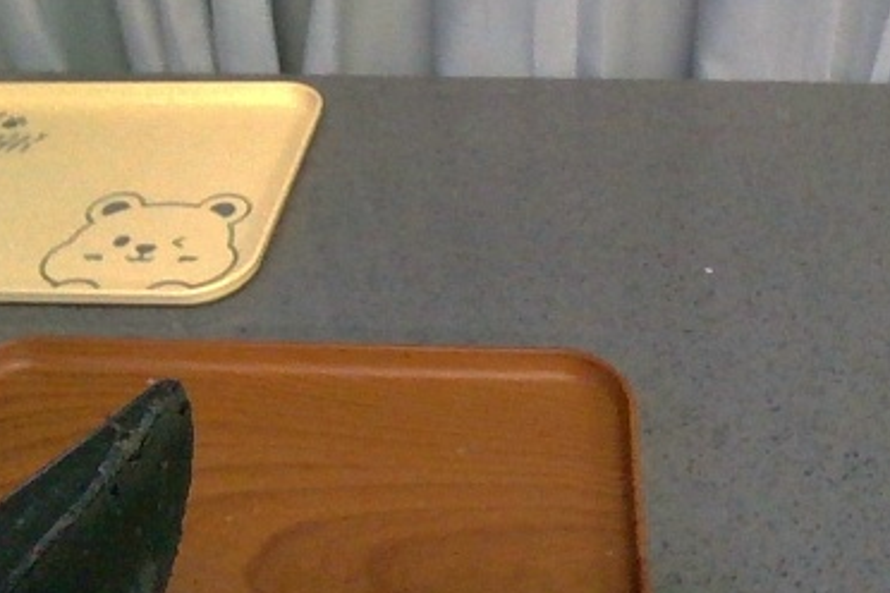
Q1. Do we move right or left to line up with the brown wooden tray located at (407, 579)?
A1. Left.

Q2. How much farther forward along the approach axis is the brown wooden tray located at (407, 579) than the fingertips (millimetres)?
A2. 158 mm.

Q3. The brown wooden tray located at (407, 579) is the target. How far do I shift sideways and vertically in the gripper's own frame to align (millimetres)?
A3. Left 45 mm, down 229 mm.

